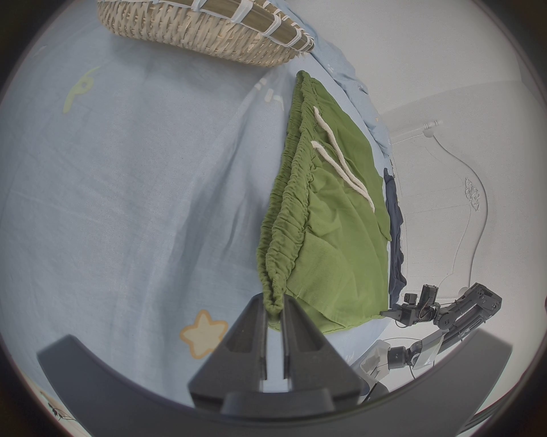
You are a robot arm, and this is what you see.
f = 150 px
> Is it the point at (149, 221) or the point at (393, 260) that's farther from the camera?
the point at (393, 260)
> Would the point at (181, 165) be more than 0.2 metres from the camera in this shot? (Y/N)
N
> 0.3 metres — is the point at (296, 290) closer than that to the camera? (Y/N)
Y
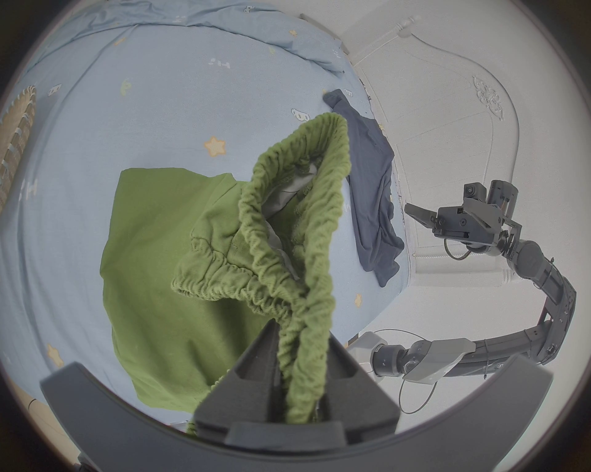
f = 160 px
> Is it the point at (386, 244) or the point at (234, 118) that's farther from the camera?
the point at (386, 244)
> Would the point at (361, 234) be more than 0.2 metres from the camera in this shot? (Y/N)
Y
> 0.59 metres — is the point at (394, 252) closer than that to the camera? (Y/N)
Y
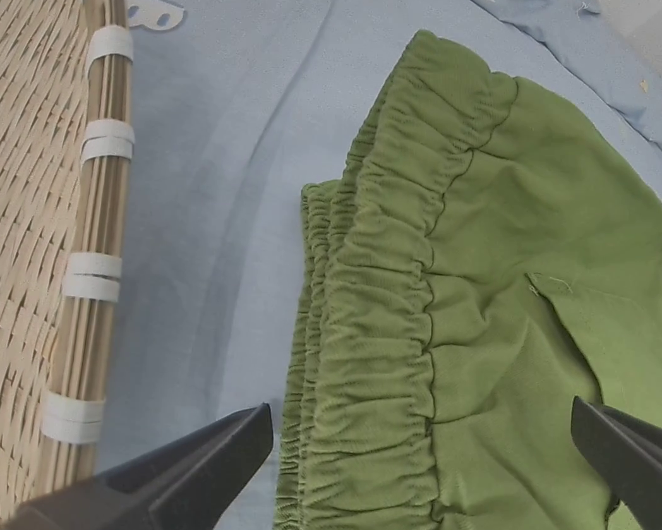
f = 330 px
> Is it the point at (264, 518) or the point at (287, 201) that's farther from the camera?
the point at (287, 201)
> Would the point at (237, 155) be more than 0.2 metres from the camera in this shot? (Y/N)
N
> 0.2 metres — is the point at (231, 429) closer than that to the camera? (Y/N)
Y
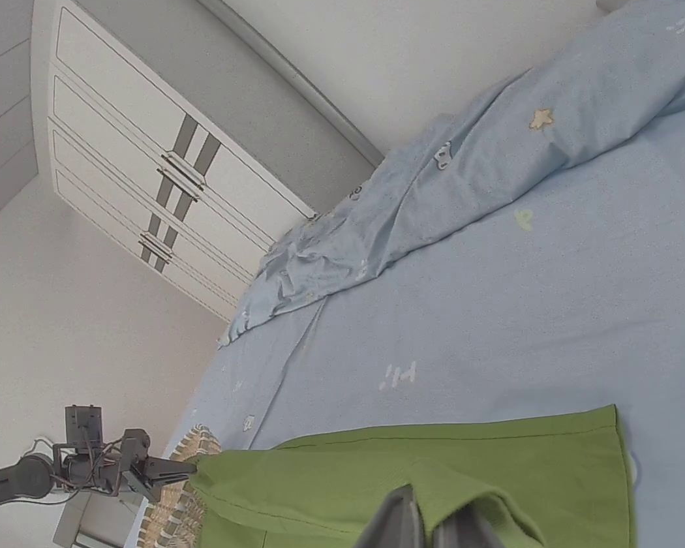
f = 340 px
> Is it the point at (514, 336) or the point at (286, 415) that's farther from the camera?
the point at (286, 415)
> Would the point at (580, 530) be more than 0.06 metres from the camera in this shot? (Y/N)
Y
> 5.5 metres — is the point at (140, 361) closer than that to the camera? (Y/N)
Y
